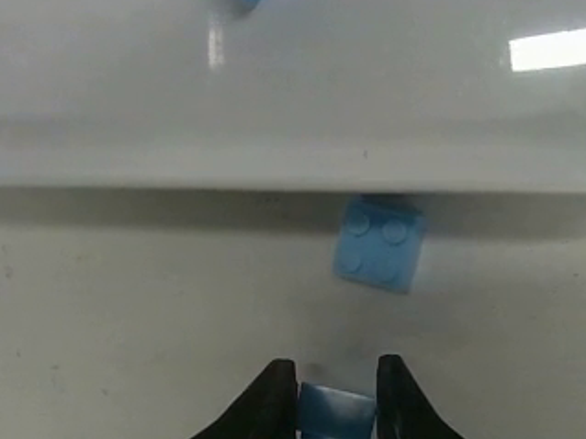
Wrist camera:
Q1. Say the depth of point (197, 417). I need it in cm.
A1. approx. 18 cm

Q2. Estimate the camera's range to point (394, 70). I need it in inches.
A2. approx. 6 in

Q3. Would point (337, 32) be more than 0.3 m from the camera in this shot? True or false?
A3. false

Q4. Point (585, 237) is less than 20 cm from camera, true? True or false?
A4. true

